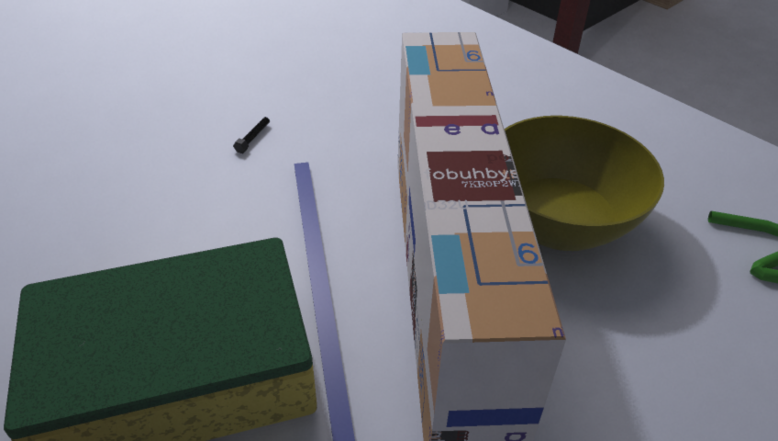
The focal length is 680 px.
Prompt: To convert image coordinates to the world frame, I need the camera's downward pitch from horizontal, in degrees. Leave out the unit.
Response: 43

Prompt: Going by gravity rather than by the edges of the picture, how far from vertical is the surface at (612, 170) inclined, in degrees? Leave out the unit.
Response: 30

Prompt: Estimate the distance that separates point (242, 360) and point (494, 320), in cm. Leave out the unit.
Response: 10

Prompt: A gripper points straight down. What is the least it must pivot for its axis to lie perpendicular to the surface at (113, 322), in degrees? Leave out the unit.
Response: 0

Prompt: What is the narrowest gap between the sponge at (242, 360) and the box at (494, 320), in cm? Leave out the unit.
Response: 4

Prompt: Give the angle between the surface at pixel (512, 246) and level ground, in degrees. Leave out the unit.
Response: 0

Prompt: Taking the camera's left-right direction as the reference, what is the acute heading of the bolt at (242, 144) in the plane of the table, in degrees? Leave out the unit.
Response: 66

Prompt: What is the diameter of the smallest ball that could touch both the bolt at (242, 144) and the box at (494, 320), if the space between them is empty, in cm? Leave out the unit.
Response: 9

